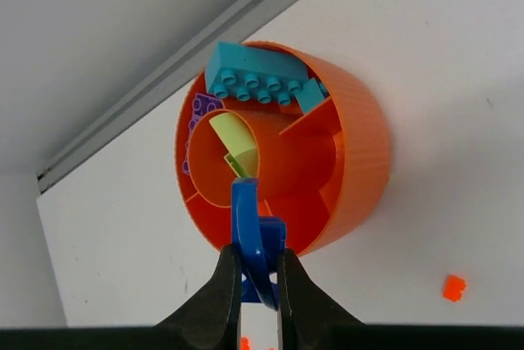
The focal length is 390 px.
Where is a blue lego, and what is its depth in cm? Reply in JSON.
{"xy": [246, 72], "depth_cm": 24.9}
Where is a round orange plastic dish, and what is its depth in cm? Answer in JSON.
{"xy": [323, 175], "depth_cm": 29.9}
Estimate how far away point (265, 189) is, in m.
0.24
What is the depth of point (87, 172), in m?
0.57
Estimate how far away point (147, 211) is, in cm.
49.6
